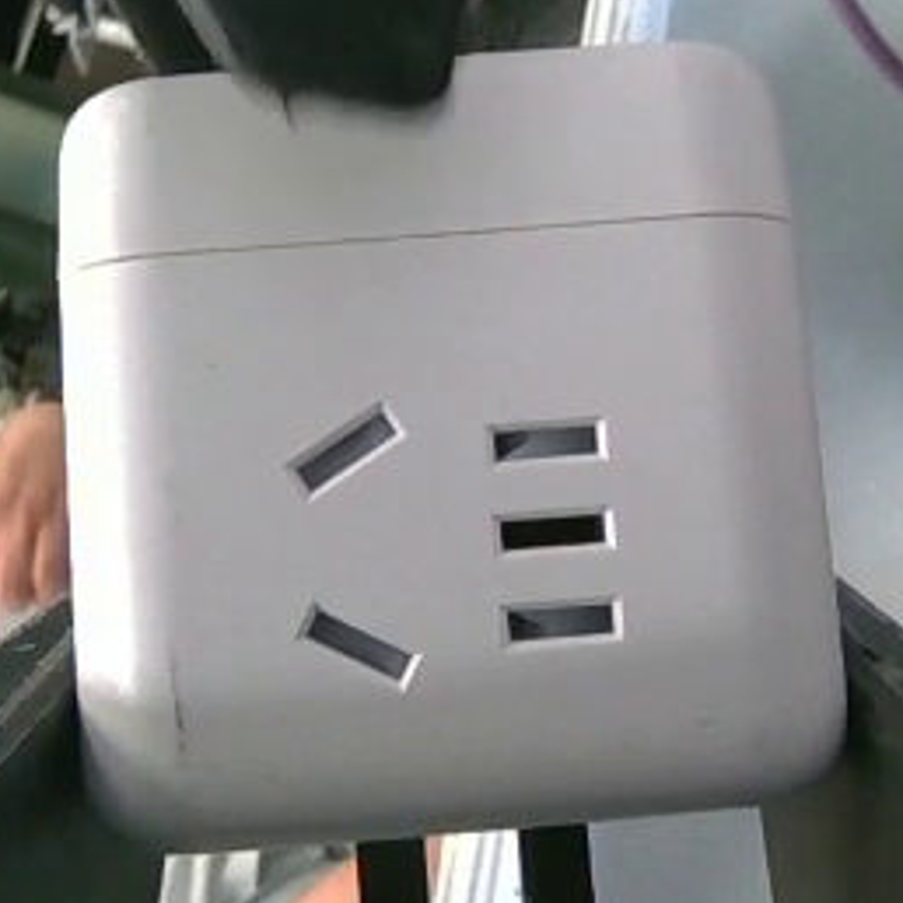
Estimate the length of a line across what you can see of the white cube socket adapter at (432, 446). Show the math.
Real span ≈ 5.4 cm
Opposite edges: (71, 473), (814, 418)
Apparent span = √((814 - 71)² + (473 - 418)²) = 745 px
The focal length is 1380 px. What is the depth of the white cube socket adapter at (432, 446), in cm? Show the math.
Distance from the camera = focal length × real span / apparent span = 1380 × 5.4 / 745 = 10.0 cm
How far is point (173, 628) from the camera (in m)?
0.09
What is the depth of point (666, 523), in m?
0.10
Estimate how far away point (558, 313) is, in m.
0.10
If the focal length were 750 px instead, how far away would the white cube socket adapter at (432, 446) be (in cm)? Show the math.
Distance from the camera = focal length × real span / apparent span = 750 × 5.4 / 745 = 5.4 cm
